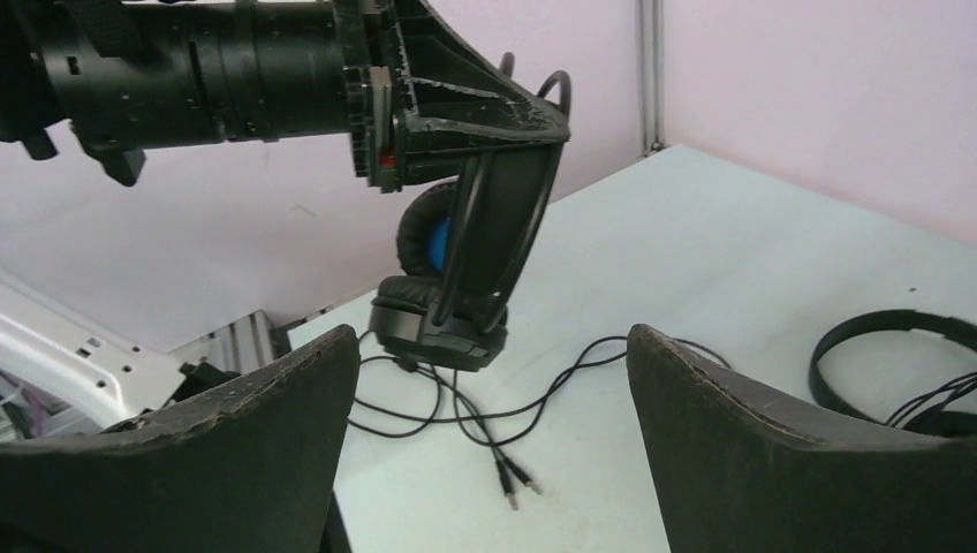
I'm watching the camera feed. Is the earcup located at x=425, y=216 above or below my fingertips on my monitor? above
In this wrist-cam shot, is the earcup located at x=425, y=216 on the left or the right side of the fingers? left
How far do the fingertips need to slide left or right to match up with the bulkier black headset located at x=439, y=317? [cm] left 2.8
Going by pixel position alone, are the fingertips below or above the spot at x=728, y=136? below
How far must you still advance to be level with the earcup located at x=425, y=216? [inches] 7.4
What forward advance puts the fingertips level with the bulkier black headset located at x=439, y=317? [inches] 2.8
